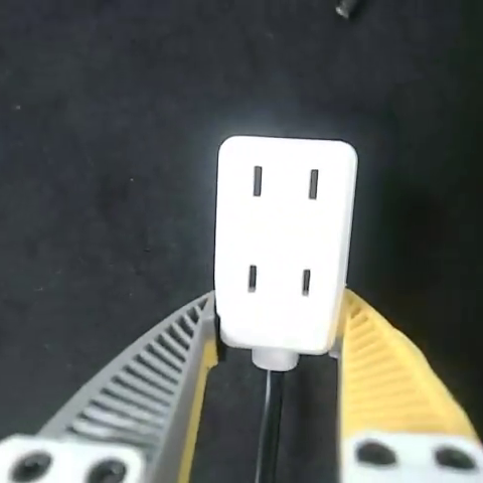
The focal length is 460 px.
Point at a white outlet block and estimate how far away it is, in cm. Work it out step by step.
Location: (285, 242)
Edges: (276, 350), (289, 138)
Apparent size = √((289 - 276)² + (350 - 138)²) = 212 px
Physical size ≈ 4.9 cm
Depth = focal length · physical size / apparent size = 460 · 4.9 / 212 = 10.6 cm
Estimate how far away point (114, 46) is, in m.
0.147
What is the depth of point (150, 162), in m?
0.146
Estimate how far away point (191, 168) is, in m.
0.143
